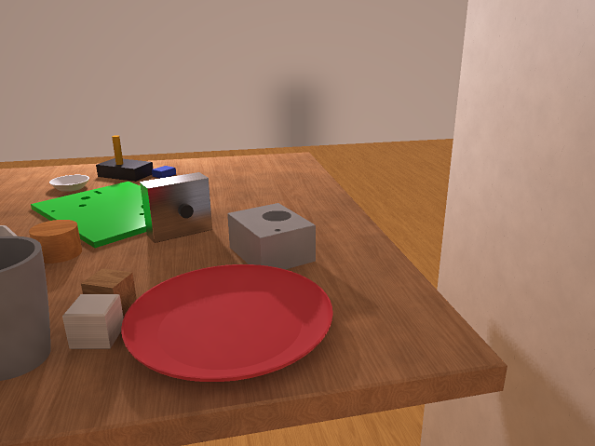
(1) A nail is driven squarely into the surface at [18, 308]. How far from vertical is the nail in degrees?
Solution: 85 degrees
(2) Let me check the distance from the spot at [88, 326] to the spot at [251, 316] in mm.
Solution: 143 millimeters
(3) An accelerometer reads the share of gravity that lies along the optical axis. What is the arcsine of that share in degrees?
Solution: 22 degrees
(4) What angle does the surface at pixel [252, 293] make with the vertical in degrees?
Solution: 89 degrees
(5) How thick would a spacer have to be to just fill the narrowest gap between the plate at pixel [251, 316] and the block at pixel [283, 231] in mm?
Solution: 6 millimeters
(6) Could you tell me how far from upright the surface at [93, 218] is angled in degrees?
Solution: 90 degrees
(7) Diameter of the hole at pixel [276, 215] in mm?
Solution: 36 millimeters
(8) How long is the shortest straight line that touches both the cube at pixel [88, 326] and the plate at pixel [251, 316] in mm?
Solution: 4 millimeters
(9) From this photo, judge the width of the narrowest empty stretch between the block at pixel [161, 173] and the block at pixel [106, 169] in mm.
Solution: 9 millimeters
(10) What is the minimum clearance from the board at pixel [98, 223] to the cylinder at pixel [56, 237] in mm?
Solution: 11 millimeters
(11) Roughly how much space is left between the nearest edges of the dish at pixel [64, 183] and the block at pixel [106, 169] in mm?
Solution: 37 millimeters
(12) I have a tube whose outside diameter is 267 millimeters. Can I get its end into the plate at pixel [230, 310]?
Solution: no
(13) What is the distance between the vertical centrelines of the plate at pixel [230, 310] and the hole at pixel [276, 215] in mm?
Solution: 169 millimeters
